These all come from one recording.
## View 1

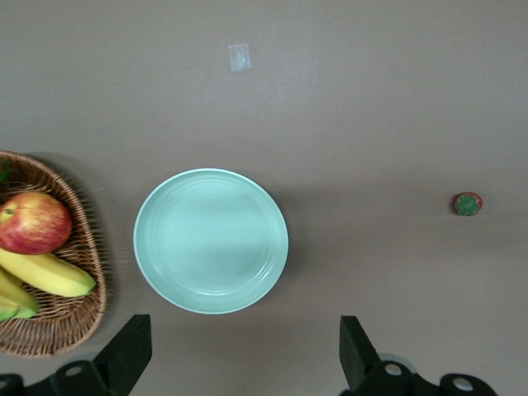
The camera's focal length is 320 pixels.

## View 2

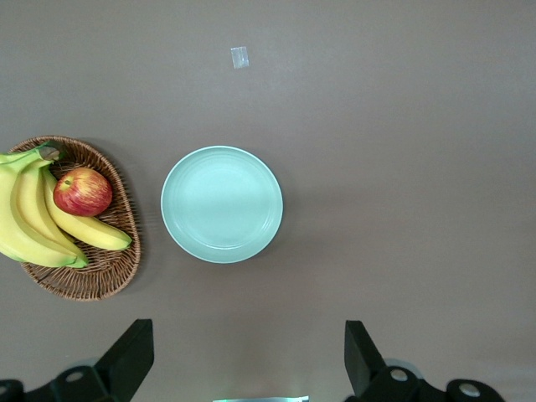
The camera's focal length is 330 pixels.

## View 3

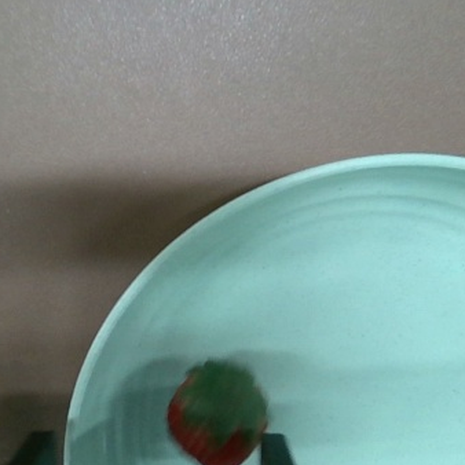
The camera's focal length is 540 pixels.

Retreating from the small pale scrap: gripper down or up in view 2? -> down
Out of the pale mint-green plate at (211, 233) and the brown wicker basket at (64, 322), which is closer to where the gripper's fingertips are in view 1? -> the pale mint-green plate
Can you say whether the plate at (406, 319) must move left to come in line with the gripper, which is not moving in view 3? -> yes
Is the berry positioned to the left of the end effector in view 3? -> no
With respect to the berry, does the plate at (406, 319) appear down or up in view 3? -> up
